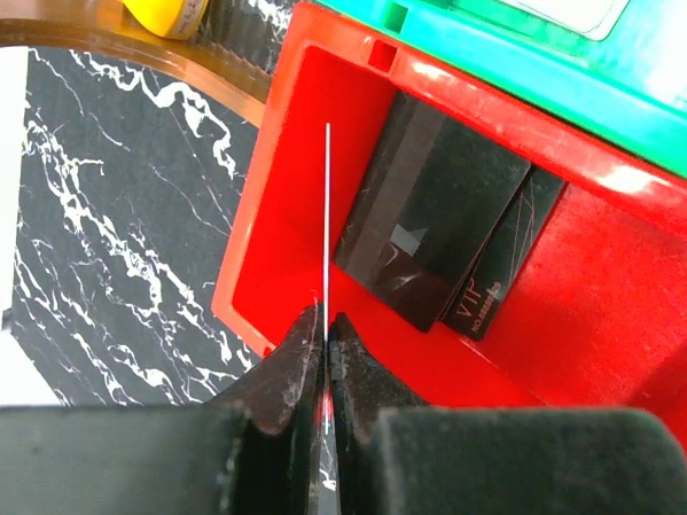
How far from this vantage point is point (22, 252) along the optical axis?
19.23 inches

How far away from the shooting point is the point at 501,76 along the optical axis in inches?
4.48

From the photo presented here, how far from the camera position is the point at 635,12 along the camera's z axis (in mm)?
157

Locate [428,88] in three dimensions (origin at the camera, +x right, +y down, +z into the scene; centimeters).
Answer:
(2.1, -4.2, 12.5)

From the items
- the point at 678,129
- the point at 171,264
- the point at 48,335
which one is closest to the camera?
the point at 678,129

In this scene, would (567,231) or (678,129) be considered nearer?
(678,129)

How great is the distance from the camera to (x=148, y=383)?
40.4cm

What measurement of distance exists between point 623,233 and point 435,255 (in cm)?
6.9

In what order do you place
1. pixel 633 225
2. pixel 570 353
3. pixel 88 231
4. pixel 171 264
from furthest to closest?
pixel 88 231 > pixel 171 264 > pixel 570 353 > pixel 633 225

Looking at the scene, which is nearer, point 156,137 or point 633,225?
point 633,225

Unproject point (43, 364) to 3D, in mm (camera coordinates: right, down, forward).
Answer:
(-329, 117, 531)

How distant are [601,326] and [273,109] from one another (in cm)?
14.3

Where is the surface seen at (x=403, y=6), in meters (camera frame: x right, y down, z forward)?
(0.015, -0.064, 0.126)

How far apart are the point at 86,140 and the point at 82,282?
130 millimetres

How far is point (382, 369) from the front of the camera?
9.8 cm

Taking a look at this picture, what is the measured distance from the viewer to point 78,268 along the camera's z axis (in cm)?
42.6

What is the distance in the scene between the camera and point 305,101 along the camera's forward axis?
15.7cm

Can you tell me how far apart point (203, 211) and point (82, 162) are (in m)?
0.14

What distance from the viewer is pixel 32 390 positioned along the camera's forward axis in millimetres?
539

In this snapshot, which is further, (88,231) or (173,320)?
(88,231)

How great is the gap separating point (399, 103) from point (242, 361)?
0.659 ft

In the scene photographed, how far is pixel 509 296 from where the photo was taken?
0.20 metres

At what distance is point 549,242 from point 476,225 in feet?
0.09
